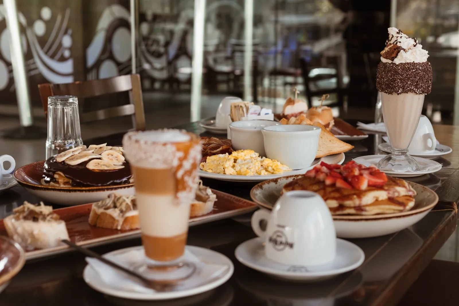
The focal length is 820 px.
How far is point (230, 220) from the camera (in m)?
1.06
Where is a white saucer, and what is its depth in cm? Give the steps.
Position in the image: (167, 295)
Endpoints: (88, 284), (233, 270)
Apparent span = √((233 − 88)² + (284 − 270)²) = 146 px
Physical span ≈ 14.5 cm
Depth = focal length × physical span ÷ apparent span = 820 × 14.5 ÷ 146 = 81.4 cm
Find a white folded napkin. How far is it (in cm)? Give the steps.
Position in the image: (139, 257)
Endpoints: (87, 262), (226, 270)
Apparent span = √((226 − 87)² + (270 − 262)²) = 139 px
Physical span ≈ 14.3 cm
Depth = focal length × physical span ÷ apparent span = 820 × 14.3 ÷ 139 = 84.4 cm
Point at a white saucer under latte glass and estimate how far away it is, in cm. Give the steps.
Position in the image: (135, 289)
Endpoints: (83, 277), (233, 270)
Apparent span = √((233 − 83)² + (277 − 270)²) = 150 px
Physical span ≈ 15.3 cm
Depth = focal length × physical span ÷ apparent span = 820 × 15.3 ÷ 150 = 83.6 cm
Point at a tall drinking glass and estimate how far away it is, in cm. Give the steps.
Position in the image: (164, 194)
Endpoints: (162, 129), (168, 277)
Apparent span = √((168 − 162)² + (277 − 129)²) = 148 px
Physical span ≈ 14.6 cm
Depth = focal length × physical span ÷ apparent span = 820 × 14.6 ÷ 148 = 80.9 cm
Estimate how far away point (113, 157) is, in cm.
117.7
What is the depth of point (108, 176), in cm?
112.1
